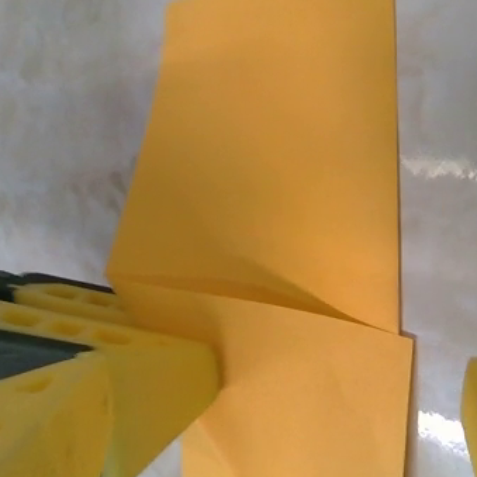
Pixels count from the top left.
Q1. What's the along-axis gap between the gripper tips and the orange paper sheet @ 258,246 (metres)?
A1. 0.073m

